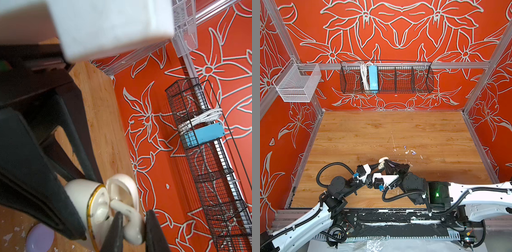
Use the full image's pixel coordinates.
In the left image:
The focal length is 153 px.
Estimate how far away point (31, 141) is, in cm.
7.0
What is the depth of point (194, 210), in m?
0.644
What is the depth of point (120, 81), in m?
0.851
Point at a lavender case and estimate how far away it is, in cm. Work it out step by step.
Position in the image: (39, 239)
Opposite edges: (27, 234), (50, 247)
Span in the image = √((50 - 27)² + (247 - 234)²) = 26 px
Actual span ≈ 4.9 cm
Depth = focal length × actual span / span in the image = 153 × 4.9 / 26 = 28.8 cm
